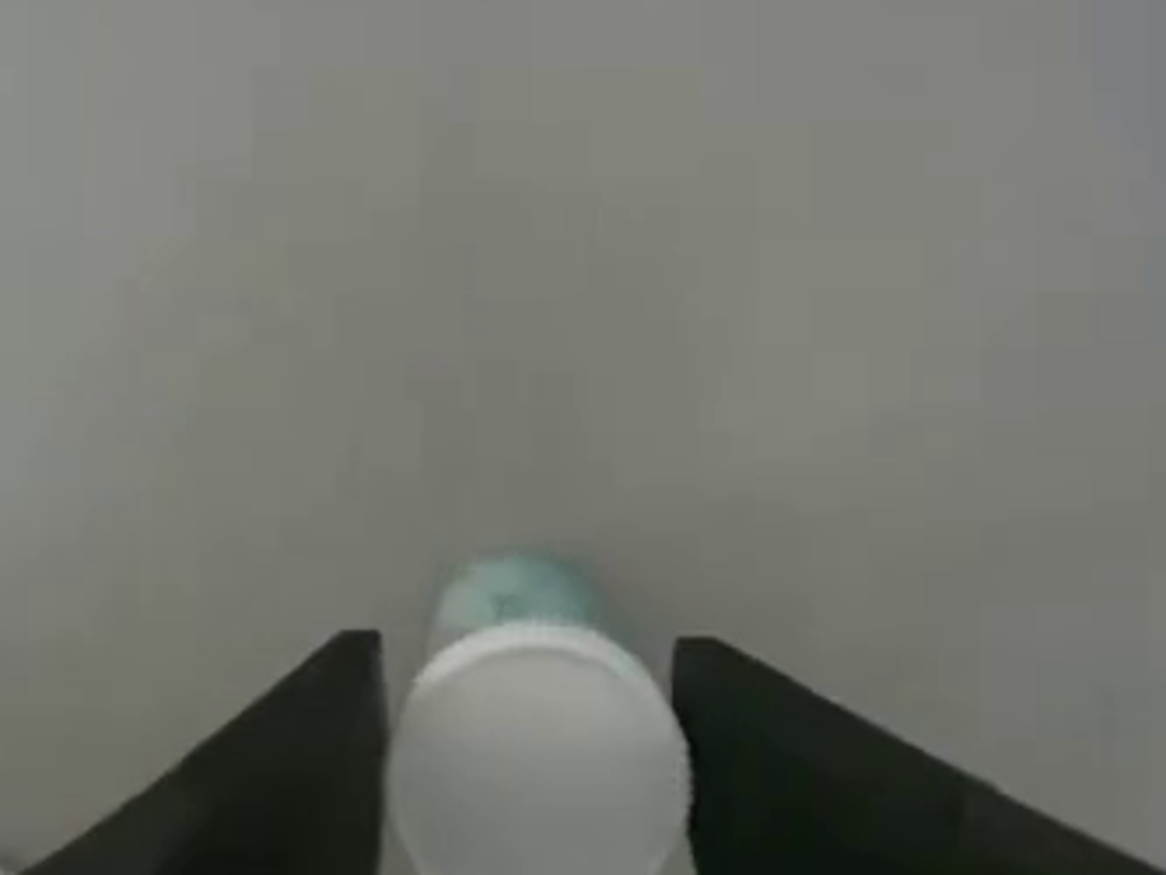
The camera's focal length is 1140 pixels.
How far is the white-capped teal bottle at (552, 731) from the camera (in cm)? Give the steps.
Real span ≈ 2.5 cm
Endpoints: (397, 835), (645, 670)
Apparent span = √((645 - 397)² + (835 - 670)²) = 298 px
Depth = focal length · real span / apparent span = 1140 · 2.5 / 298 = 9.6 cm
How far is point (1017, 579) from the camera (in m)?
0.15
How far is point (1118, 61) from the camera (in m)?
0.14
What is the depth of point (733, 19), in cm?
14.7
